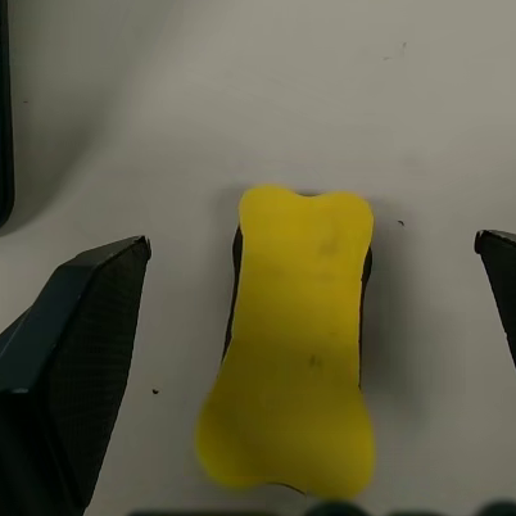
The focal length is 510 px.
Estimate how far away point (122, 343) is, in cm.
8.7
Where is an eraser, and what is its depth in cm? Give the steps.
Location: (301, 331)
Edge pixels: (281, 484), (310, 195)
Size in pixels = √((310 - 281)² + (484 - 195)²) = 290 px
Physical size ≈ 6.6 cm
Depth = focal length · physical size / size in pixels = 510 · 6.6 / 290 = 11.6 cm
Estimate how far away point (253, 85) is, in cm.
16.0
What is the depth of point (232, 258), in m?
0.140
